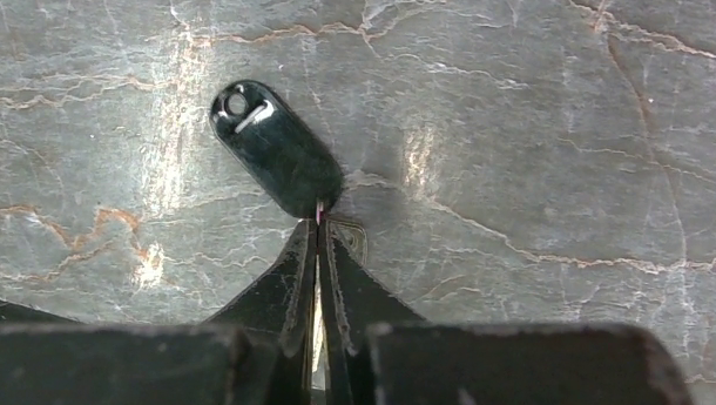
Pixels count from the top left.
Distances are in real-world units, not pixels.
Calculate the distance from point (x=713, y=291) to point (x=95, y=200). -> approximately 199 millimeters
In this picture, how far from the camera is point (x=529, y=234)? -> approximately 163 millimeters
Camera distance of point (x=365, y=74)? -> approximately 151 millimeters
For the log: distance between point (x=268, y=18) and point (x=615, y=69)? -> approximately 104 millimeters
